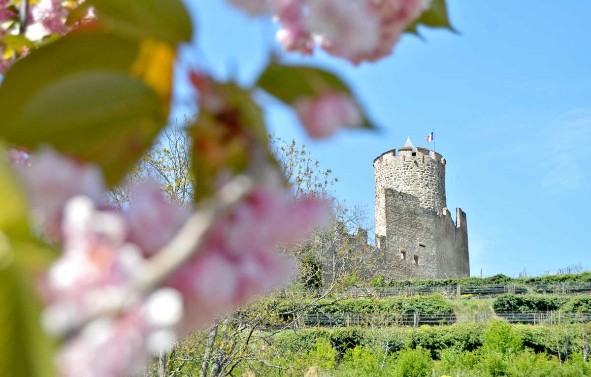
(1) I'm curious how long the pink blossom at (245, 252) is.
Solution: 0.095 m
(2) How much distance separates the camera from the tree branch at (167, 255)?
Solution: 0.348 m
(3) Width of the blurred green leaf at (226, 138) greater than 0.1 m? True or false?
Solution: false
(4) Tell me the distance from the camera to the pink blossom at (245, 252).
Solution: 0.380 m
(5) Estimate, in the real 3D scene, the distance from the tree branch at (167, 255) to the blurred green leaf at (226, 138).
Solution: 0.087 m
